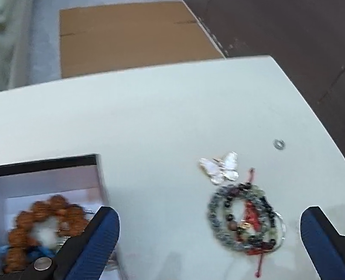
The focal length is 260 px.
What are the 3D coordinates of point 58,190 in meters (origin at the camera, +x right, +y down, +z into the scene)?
(-0.106, 0.045, 0.222)

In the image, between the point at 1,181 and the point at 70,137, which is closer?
the point at 1,181

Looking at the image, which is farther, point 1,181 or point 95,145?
point 95,145

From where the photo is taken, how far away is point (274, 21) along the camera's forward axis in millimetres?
791

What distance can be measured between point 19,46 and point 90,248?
753mm

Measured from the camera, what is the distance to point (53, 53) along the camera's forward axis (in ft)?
3.182

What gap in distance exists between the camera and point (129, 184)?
24.9 cm

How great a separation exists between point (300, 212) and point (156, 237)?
158mm

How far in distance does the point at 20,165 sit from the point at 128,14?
1.216m

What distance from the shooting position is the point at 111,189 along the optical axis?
244 millimetres

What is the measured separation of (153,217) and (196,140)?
0.100 meters

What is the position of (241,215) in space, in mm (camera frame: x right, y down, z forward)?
(68, 76, 249)

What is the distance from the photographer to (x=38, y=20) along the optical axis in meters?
1.086

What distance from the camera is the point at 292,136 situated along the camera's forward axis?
0.315 meters

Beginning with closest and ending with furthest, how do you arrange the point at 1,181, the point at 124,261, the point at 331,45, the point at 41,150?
the point at 1,181
the point at 124,261
the point at 41,150
the point at 331,45

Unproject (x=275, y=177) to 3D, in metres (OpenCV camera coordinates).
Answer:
(0.116, 0.043, 0.279)

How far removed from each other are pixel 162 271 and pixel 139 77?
0.756ft

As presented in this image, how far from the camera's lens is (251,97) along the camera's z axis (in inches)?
13.52

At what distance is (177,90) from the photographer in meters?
0.328

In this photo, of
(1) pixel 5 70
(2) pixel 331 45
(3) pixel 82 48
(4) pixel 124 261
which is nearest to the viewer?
(4) pixel 124 261

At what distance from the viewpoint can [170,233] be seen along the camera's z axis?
0.751 feet

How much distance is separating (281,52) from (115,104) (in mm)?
711

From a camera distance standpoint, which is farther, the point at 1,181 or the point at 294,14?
the point at 294,14
